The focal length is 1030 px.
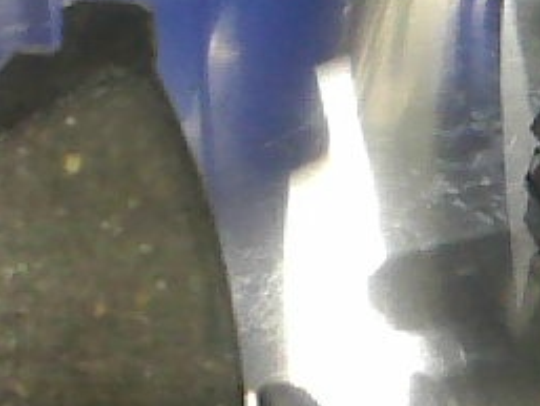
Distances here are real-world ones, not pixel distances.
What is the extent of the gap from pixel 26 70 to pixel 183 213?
2.4 cm

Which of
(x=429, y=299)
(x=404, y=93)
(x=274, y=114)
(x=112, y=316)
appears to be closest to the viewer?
(x=112, y=316)

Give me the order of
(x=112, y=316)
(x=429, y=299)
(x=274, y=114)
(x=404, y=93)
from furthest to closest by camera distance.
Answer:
(x=404, y=93) > (x=274, y=114) > (x=429, y=299) > (x=112, y=316)

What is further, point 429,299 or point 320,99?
point 320,99

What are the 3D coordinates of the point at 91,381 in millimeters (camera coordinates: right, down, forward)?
(-18, 18, 105)

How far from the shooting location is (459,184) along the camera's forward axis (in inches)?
19.77

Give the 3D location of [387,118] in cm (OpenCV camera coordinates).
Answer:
(5.7, -4.2, 52.9)

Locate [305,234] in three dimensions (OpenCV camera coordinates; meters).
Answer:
(0.015, 0.014, 0.457)

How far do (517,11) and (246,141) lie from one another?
0.223 metres

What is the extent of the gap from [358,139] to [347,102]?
0.030 metres

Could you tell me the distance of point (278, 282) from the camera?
0.433 meters

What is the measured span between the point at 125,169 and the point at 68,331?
0.060 ft

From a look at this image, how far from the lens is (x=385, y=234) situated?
1.532ft

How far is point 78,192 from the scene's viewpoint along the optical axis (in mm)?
109

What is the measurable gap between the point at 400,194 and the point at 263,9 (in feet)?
0.482

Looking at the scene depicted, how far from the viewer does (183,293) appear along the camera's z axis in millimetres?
108

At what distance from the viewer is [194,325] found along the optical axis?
0.107 metres

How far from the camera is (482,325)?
1.447 ft

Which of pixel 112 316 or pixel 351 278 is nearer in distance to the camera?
pixel 112 316

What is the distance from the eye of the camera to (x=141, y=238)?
0.108 meters

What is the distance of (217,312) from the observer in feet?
0.353

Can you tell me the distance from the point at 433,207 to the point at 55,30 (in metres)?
0.204
